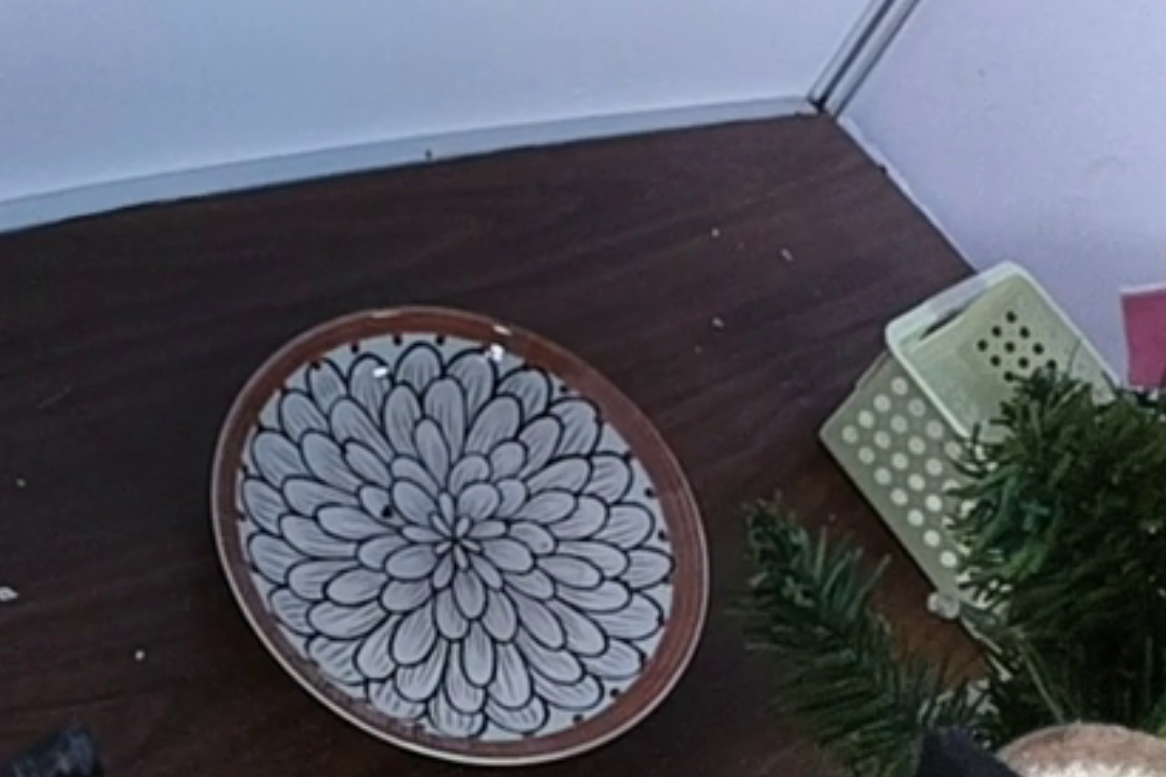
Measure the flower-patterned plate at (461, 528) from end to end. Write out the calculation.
Physical size ≈ 20.2 cm
Opposite edges: (276, 354), (641, 719)
Size in the image = sqrt((641 - 276)^2 + (719 - 354)^2) = 516 px
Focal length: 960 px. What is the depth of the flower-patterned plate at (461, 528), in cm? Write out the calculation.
Depth = focal length * physical size / size in the image = 960 * 20.2 / 516 = 37.6 cm
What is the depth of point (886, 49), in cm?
81.9
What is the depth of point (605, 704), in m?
0.340
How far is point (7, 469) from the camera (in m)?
0.339
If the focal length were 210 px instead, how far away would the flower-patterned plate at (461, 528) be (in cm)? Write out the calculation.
Depth = focal length * physical size / size in the image = 210 * 20.2 / 516 = 8.2 cm
